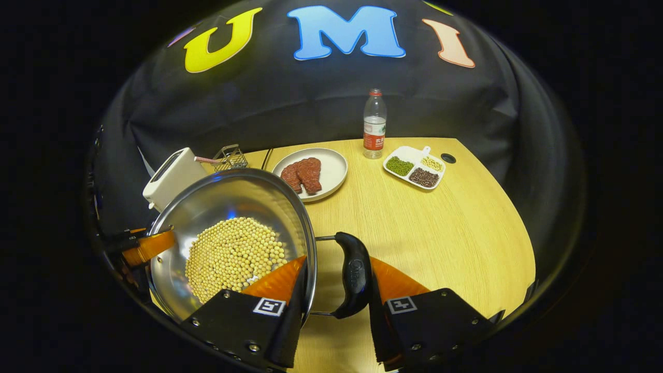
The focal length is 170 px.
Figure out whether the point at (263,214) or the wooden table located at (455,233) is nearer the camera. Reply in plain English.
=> Looking at the wooden table located at (455,233) and the point at (263,214), what sits nearer the lens is the point at (263,214).
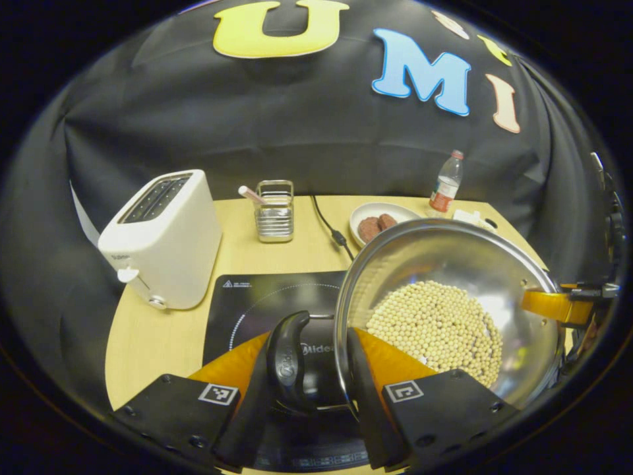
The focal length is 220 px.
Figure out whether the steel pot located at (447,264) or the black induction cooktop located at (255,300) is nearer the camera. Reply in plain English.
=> Looking at the black induction cooktop located at (255,300) and the steel pot located at (447,264), what sits nearer the lens is the steel pot.
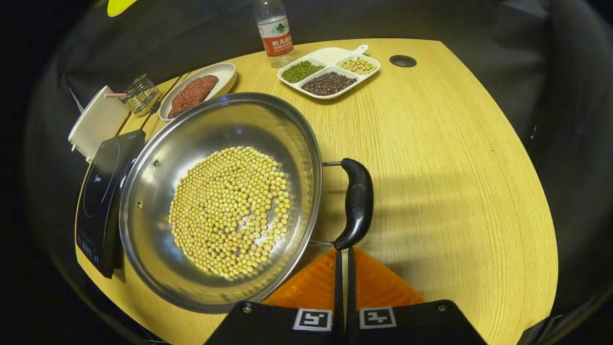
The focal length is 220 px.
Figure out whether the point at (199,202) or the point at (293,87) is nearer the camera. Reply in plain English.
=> Looking at the point at (293,87) and the point at (199,202), what sits nearer the lens is the point at (199,202).
